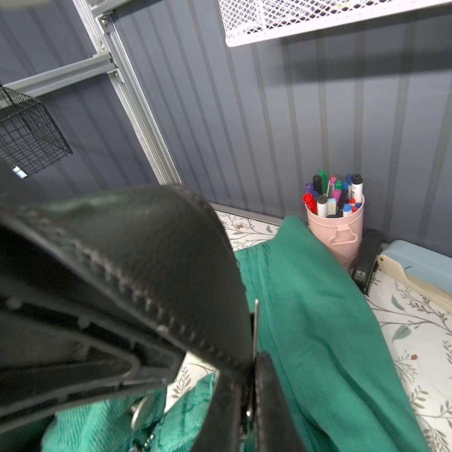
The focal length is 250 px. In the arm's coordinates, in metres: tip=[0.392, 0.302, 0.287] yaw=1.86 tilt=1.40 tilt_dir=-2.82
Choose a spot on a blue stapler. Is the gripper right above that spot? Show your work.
Blue stapler: pixel (443, 281)
Spot straight below the gripper: (252, 366)
Offset right in the image ≈ 0.220 m
Offset up in the image ≈ 0.188 m
Image right, in the arm's axes = (cos(yaw), sin(yaw)) = (cos(1.86), sin(1.86)) = (-0.285, 0.958)
Image up, in the arm's axes = (-sin(yaw), cos(yaw)) = (-0.958, -0.285)
Move = offset right × image right + offset up × image up = 0.220 × (-0.285, 0.958) + 0.188 × (-0.958, -0.285) = (-0.243, 0.157) m
Goal = tip + move = (0.392, 0.302) + (-0.243, 0.157) = (0.149, 0.459) m
Distance to move = √((-0.243)² + 0.157²) = 0.289 m
Lined up (within 0.02 m)? 0.289 ≥ 0.02, so no
